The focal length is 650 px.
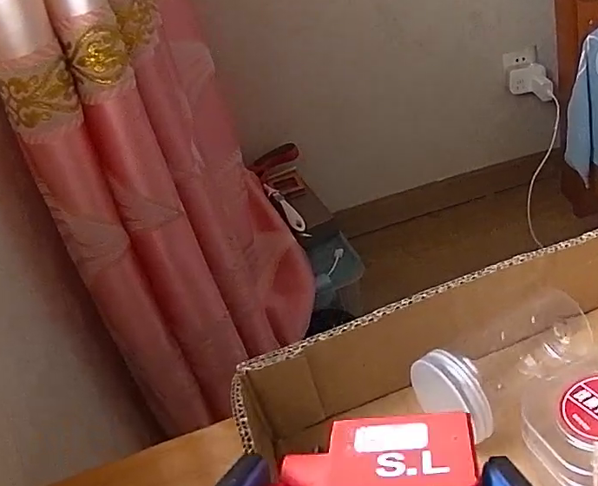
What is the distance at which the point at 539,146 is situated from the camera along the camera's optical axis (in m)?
1.461

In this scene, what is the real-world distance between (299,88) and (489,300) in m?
0.999

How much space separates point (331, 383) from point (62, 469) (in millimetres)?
262

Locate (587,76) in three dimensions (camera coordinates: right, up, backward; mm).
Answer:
(544, 334, -1136)

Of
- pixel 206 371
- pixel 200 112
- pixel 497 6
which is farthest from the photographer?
pixel 497 6

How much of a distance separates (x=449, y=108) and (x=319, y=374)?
44.77 inches

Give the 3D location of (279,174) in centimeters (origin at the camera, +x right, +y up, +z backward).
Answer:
(-4.1, 13.9, -129.9)

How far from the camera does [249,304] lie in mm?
784

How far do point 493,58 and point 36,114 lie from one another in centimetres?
107.5

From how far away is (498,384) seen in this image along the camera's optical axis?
309mm

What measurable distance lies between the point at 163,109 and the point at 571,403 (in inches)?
19.38

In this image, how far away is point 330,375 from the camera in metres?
0.341

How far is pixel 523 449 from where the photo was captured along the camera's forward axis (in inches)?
12.16

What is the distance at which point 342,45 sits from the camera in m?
1.246

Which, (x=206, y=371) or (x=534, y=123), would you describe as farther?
(x=534, y=123)

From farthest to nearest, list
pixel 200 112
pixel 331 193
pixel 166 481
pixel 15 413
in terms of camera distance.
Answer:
1. pixel 331 193
2. pixel 200 112
3. pixel 15 413
4. pixel 166 481

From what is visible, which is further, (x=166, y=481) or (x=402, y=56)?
(x=402, y=56)

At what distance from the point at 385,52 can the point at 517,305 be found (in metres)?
1.028

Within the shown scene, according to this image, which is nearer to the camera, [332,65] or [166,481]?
[166,481]

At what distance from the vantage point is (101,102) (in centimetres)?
53.0

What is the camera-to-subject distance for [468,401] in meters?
0.295

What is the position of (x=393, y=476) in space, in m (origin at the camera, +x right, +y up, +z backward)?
(0.020, -0.049, -0.130)

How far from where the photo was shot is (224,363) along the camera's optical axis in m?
0.709
